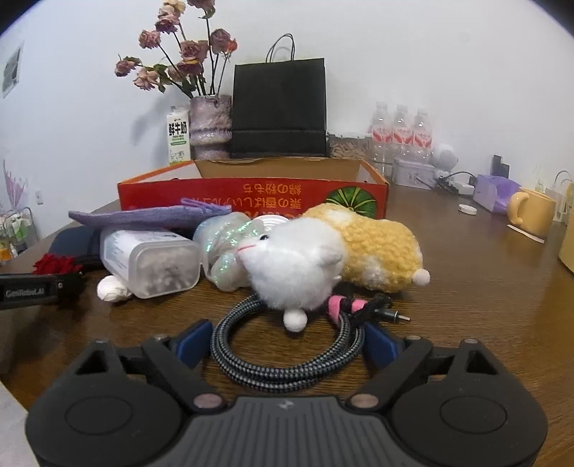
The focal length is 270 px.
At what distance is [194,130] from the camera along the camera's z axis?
2.239ft

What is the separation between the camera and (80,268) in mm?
207

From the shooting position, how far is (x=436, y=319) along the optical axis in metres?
0.177

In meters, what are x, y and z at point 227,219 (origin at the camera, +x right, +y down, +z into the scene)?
(-0.047, -0.032, 0.206)

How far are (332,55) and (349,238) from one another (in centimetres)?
74.1

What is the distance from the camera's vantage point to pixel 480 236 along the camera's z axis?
0.326 meters

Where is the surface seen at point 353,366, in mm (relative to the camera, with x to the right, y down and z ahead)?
(38, 62, 142)

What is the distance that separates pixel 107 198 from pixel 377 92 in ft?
3.756

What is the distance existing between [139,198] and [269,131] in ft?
1.552

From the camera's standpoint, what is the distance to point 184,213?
0.208 meters

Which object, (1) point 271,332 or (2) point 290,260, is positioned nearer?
(2) point 290,260

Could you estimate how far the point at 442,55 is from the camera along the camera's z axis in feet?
1.748

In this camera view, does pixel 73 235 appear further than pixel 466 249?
No

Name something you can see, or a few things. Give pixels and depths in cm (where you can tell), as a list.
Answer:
- purple bag (495, 190): 44.1 cm
- open red cardboard box (251, 194): 27.1 cm
- yellow mug (531, 212)
- iridescent bag (230, 248)
- coiled braided cable (287, 366)

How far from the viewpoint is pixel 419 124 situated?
2.092 feet

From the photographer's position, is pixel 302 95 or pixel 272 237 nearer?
pixel 272 237

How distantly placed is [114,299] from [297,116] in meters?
0.623

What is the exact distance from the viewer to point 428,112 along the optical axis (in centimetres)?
63.0
